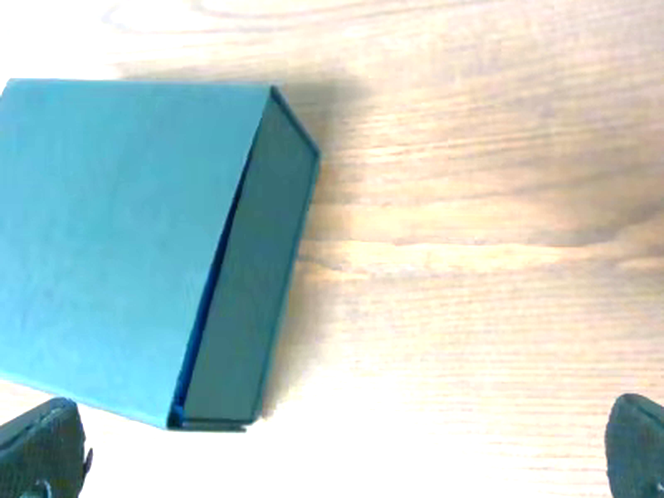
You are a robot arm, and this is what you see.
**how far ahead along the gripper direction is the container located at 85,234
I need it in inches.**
7.5

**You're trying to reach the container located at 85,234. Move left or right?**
left

